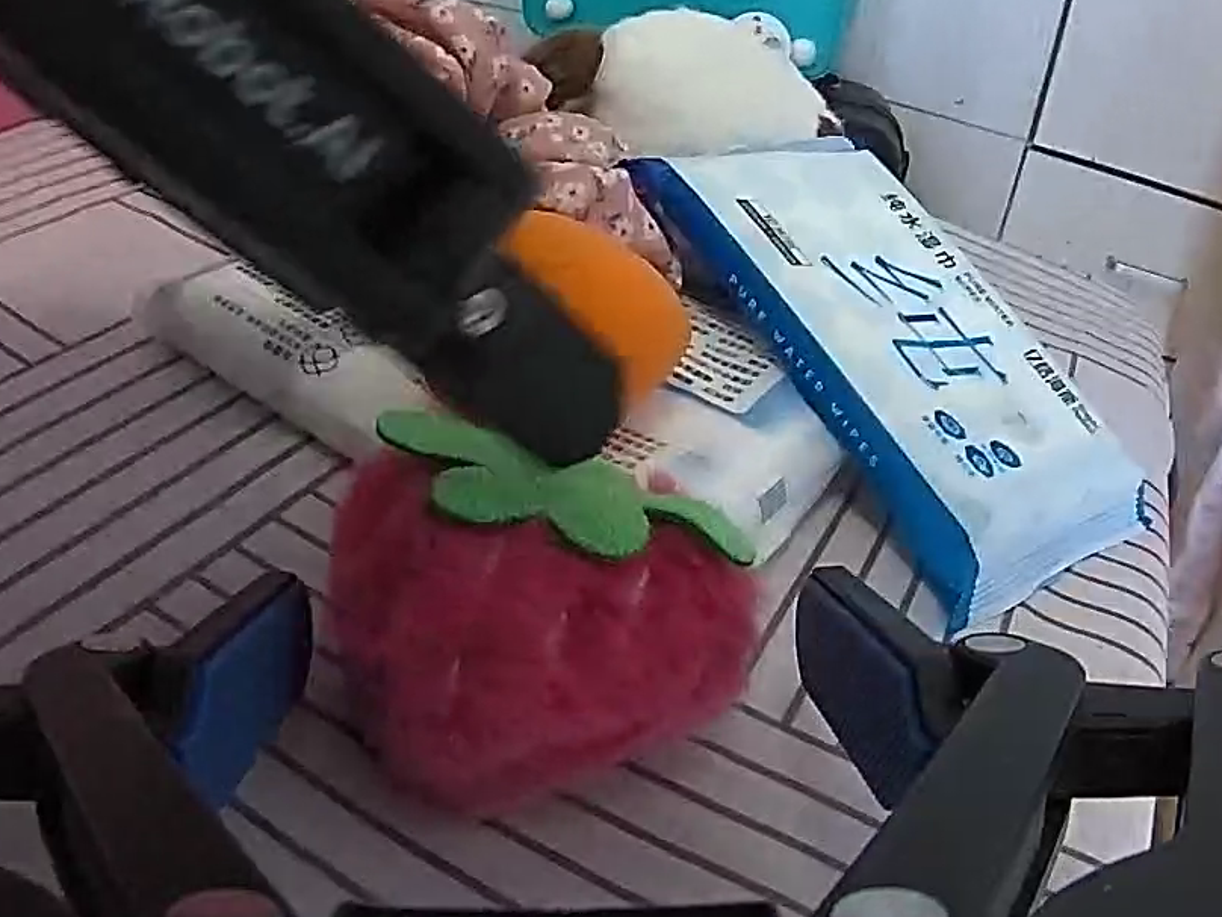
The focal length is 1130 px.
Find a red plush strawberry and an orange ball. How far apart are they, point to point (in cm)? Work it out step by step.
Red plush strawberry: pixel (542, 639), depth ≈ 12.6 cm
Orange ball: pixel (617, 291), depth ≈ 18.8 cm
Gap across the image ≈ 4.4 cm
Depth gap = 18.8 - 12.6 = 6.2 cm
Total distance = sqrt(gap across the image^2 + depth gap^2) = sqrt(4.4^2 + 6.2^2) = 7.6 cm
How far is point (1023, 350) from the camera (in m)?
0.252
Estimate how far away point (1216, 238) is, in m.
1.065
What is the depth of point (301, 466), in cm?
21.0
